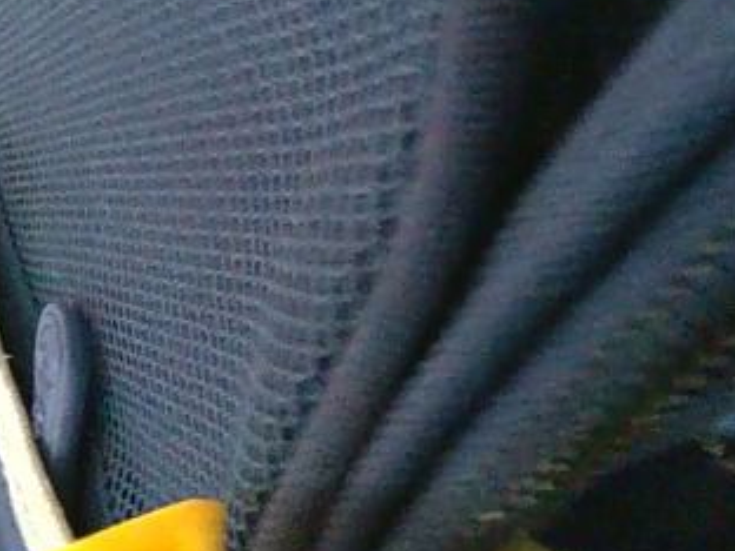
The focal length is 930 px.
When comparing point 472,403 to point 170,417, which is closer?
point 472,403

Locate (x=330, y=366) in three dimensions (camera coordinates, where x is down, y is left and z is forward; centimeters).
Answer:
(0.8, 0.3, 8.0)

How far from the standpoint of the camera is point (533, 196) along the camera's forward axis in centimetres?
6.9

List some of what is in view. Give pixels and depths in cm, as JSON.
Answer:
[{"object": "student bag", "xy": [246, 95], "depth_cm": 10.6}]

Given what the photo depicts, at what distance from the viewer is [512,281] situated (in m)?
0.068

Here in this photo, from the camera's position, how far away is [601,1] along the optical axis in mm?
84

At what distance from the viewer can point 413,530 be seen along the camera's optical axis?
0.229 ft

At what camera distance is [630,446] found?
0.218ft

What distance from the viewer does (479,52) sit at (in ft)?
0.253

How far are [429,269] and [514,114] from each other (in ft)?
0.049

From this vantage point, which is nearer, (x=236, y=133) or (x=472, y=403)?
(x=472, y=403)

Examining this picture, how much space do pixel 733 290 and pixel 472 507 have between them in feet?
0.076

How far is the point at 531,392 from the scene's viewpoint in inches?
2.63

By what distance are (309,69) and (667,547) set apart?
0.057m

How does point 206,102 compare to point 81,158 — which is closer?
point 206,102

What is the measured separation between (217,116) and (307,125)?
21 millimetres

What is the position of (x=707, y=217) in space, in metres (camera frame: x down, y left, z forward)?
(-0.004, -0.022, 0.062)

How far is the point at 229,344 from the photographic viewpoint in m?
0.105
